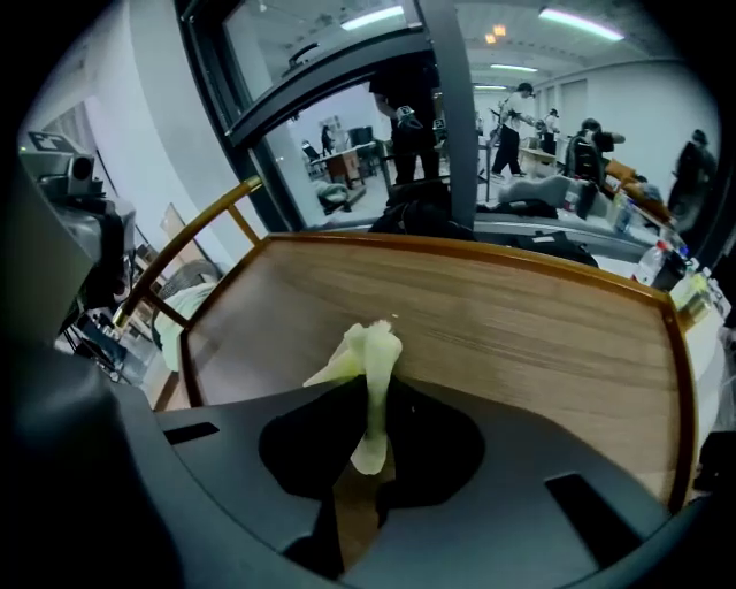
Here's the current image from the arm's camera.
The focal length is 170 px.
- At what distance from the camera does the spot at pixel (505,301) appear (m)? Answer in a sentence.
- From the lens, the spot at pixel (505,301) is about 0.119 m away.
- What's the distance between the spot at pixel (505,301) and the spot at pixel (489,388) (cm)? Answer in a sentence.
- The actual distance between the spot at pixel (505,301) and the spot at pixel (489,388) is close to 6.8 cm.
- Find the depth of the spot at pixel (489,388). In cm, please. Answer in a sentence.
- Along the camera's viewing axis, the spot at pixel (489,388) is 8.8 cm out.
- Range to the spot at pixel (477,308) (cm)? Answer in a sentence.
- The range from the camera to the spot at pixel (477,308) is 12.4 cm.
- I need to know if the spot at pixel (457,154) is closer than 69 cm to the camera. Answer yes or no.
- Yes.
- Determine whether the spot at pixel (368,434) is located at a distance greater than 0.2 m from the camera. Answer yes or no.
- No.
